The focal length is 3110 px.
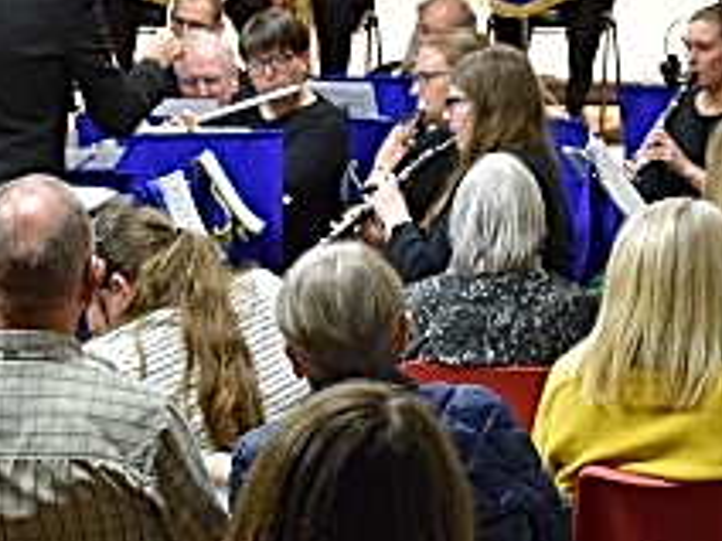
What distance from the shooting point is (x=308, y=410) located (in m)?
2.71

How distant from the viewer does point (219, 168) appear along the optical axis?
7891 millimetres

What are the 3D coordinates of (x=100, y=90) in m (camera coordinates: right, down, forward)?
(-0.59, -0.41, 7.00)

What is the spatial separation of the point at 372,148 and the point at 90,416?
4.46m

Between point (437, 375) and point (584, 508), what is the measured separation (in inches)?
42.2

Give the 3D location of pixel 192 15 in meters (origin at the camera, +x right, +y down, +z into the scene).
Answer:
(-0.53, -0.80, 9.73)

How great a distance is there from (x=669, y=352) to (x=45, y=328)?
37.3 inches

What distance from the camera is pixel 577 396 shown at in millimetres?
4847

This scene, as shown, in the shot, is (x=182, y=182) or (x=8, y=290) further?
(x=182, y=182)

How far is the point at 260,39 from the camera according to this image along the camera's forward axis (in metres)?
8.52

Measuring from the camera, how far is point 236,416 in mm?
4887

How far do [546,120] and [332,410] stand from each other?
5042mm

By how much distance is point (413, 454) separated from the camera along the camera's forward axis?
2660 millimetres

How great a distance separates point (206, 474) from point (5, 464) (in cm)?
28

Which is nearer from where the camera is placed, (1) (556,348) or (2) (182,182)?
(1) (556,348)

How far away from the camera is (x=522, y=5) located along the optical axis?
11.2m

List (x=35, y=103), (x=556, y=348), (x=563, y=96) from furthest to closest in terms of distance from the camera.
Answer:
(x=563, y=96)
(x=35, y=103)
(x=556, y=348)

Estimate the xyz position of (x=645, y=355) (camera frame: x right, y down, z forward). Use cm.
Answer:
(43, 13, 473)

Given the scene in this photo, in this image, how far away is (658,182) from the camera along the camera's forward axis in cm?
841

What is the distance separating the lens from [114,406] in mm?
4315

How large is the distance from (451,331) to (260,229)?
2.21 m

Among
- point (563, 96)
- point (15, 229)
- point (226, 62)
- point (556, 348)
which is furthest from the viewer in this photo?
point (563, 96)
